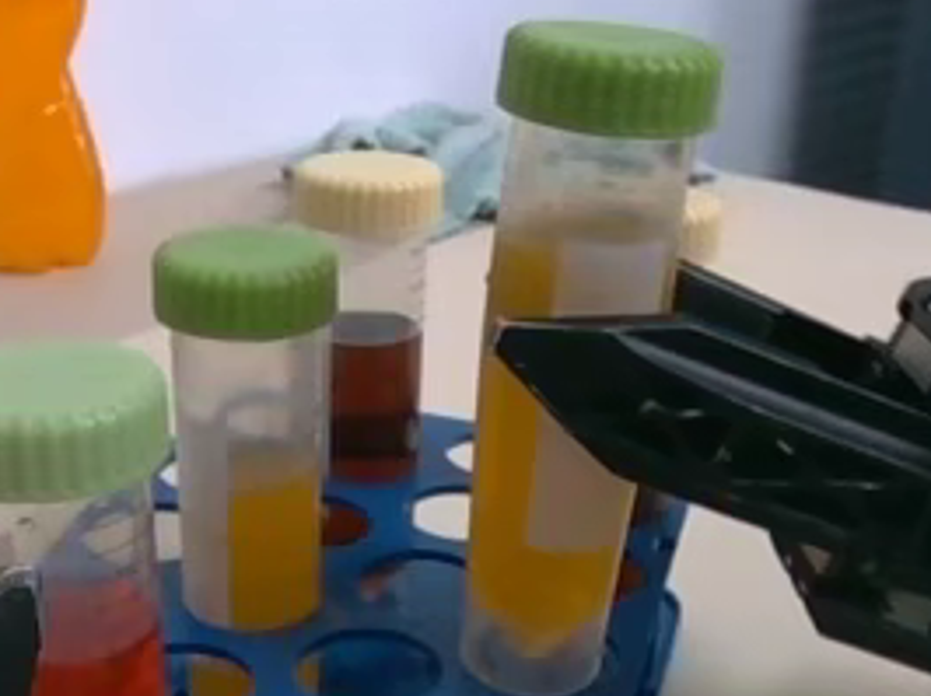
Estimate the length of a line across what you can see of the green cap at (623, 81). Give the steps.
True size ≈ 3.3 cm
Opposite edges: (501, 66), (720, 93)
Size in pixels = √((720 - 501)² + (93 - 66)²) = 221 px
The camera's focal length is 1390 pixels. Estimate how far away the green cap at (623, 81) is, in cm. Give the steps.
Depth = focal length · true size / size in pixels = 1390 · 3.3 / 221 = 20.8 cm
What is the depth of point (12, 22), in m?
0.574
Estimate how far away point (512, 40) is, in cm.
21.3
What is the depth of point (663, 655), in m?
0.331
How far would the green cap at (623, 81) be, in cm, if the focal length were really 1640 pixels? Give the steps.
Depth = focal length · true size / size in pixels = 1640 · 3.3 / 221 = 24.5 cm
